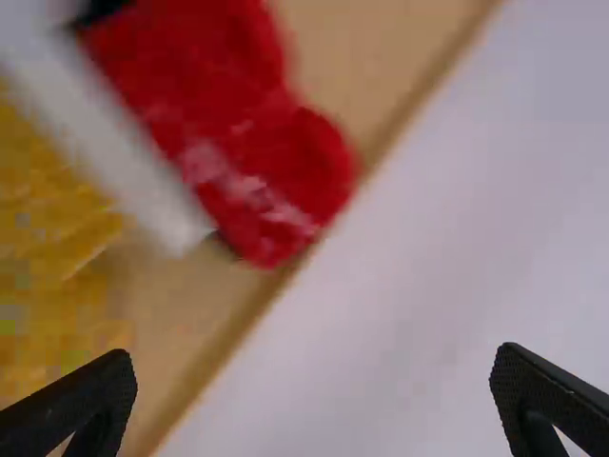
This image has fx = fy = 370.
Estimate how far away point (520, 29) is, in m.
0.21
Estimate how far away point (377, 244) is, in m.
0.20
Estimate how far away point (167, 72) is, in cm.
11.3
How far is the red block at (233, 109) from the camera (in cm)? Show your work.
Real span: about 5.0 cm
Endpoints: (168, 157), (285, 72)
Apparent span = sqrt((285 - 168)^2 + (157 - 72)^2) = 145 px
Depth = focal length * real span / apparent span = 370 * 5.0 / 145 = 12.8 cm
